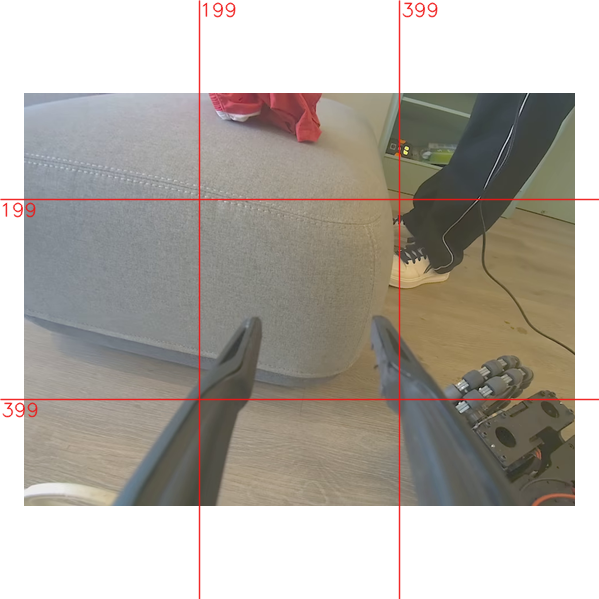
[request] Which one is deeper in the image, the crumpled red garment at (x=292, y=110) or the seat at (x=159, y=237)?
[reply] The crumpled red garment lies farther out.
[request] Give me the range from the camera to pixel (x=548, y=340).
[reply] Close to 0.730 metres.
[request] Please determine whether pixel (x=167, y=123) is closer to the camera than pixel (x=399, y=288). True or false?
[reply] true
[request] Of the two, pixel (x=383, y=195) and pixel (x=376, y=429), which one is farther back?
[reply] Pixel (x=376, y=429) is the more distant one.
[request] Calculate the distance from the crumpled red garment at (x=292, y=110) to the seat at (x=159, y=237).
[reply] Approximately 0.227 metres.
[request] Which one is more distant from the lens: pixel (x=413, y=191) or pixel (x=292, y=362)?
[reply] I'd go with pixel (x=413, y=191).
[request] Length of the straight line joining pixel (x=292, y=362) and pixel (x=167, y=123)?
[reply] Straight line: 0.335 metres.
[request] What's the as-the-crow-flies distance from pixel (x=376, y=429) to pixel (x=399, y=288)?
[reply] It's about 0.459 metres.
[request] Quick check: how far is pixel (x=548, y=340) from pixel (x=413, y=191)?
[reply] 1.039 metres
